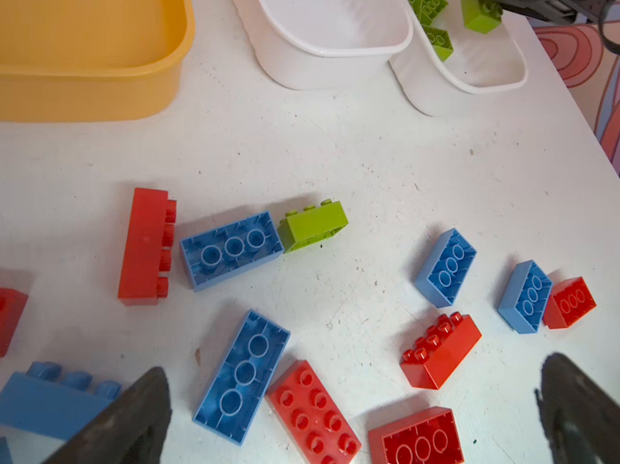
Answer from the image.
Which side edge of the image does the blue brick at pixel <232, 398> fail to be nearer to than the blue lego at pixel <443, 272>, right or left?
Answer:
right
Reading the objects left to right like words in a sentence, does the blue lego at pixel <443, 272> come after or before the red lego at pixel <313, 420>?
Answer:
after
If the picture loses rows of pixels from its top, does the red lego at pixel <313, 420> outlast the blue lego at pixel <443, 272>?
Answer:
yes
